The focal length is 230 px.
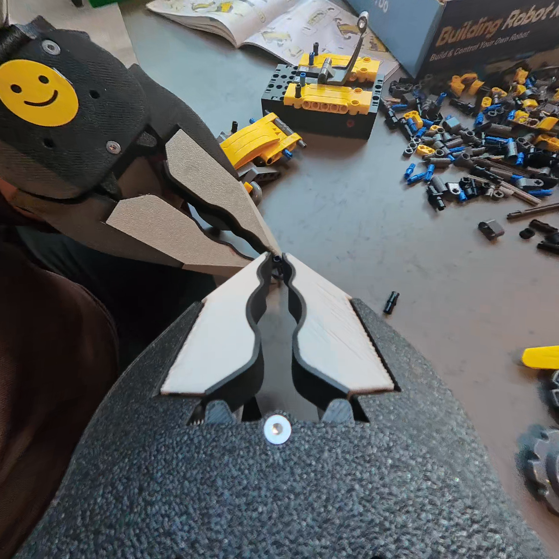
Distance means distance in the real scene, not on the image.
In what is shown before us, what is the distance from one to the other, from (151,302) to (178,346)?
0.269m

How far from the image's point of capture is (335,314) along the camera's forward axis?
9.0 cm

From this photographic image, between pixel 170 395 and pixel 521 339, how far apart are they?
0.657ft

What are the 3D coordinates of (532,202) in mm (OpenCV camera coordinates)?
(197, -60, 183)

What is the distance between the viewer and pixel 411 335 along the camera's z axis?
152 millimetres

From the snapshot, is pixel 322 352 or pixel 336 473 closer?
pixel 336 473

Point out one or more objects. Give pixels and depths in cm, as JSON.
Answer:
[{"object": "yellow sub-assembly", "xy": [260, 140], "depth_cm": 18.9}]

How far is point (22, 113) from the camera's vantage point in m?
0.096

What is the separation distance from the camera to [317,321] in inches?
3.40

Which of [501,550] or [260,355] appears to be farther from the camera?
[260,355]

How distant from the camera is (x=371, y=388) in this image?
64 millimetres

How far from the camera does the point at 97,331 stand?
0.248 m

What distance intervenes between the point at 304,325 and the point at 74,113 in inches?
5.33

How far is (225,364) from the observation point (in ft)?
0.230

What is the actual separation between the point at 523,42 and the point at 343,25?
0.632 ft

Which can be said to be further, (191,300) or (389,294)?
(191,300)

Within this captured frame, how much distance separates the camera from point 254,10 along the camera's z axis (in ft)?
0.967

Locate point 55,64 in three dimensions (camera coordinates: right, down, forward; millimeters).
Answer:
(-96, -92, 100)
